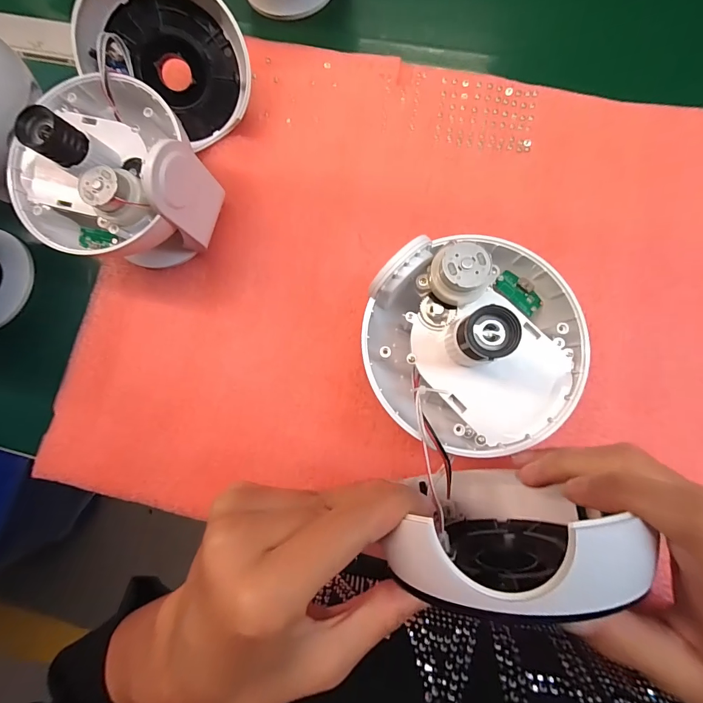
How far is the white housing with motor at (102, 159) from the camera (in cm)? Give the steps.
Opposite edges: (7, 192), (224, 192)
Actual span ≈ 15.0 cm
Span in pixels = 224 − 7 = 217 px
Focal length ≈ 360 px
Distance from the camera = focal length × actual span / span in pixels = 360 × 15.0 / 217 = 24.9 cm
